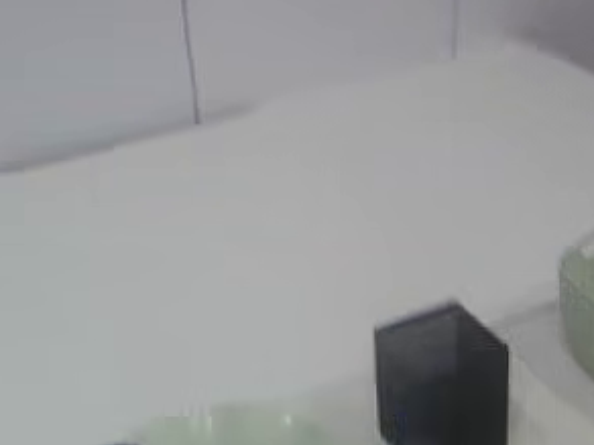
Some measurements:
Query: Find which of the pen holder at pixel x=442, y=385 and pixel x=275, y=98 lies farther from the camera.
A. pixel x=275, y=98
B. the pen holder at pixel x=442, y=385
Result: A
Query: From the camera, how far is pixel x=131, y=338?
A. 454 mm
B. 111 mm
C. 225 mm
D. 918 mm
Result: D
Query: Does the camera see pixel x=308, y=153 from a shorter distance than pixel x=363, y=240?
A. No
B. Yes
Result: A
Query: Which lies at a shorter distance from the camera: pixel x=283, y=252 or pixel x=271, y=64?
A. pixel x=283, y=252
B. pixel x=271, y=64
Result: A
Query: Estimate the true distance between pixel x=363, y=240 and the pen holder at pixel x=442, y=385.
A. 344 mm
B. 164 mm
C. 719 mm
Result: A
Query: Using depth, how far is pixel x=275, y=98 from pixel x=275, y=391?
A. 154 mm
B. 303 mm
C. 598 mm
Result: C
Query: How far into the scene is pixel x=275, y=391, counting from the camera?
A. 1830 mm
B. 840 mm
C. 8681 mm
D. 3985 mm
Result: B
